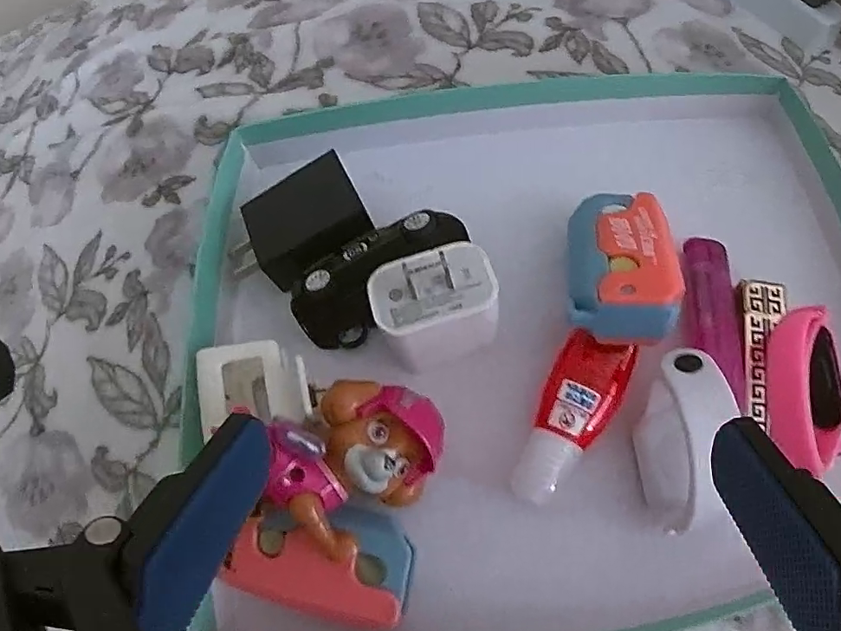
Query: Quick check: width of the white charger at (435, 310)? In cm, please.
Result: 4.2 centimeters
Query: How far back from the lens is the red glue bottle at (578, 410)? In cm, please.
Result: 17.6 centimeters
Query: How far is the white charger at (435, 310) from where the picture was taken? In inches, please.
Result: 6.8 inches
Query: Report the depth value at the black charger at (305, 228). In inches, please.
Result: 8.2 inches
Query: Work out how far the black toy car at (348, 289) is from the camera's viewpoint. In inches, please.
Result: 7.6 inches
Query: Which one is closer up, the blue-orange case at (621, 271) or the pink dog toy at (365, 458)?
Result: The pink dog toy
